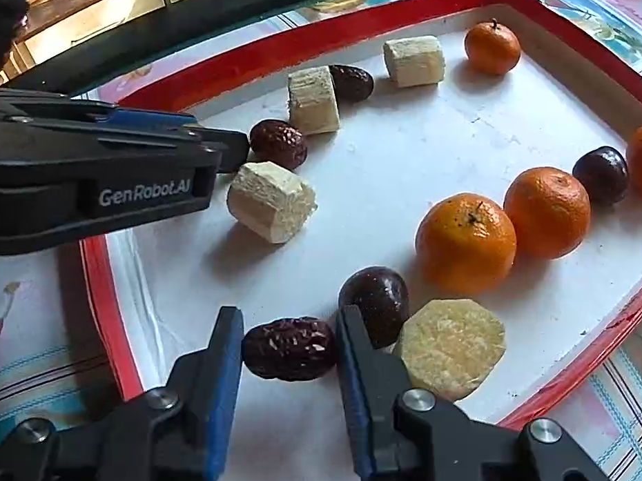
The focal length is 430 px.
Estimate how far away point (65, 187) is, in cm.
7.7
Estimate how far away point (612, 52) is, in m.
0.188
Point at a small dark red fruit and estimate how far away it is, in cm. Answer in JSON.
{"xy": [602, 168], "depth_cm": 15.1}
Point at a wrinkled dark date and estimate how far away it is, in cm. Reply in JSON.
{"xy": [296, 349], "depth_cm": 11.2}
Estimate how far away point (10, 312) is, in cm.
16.0
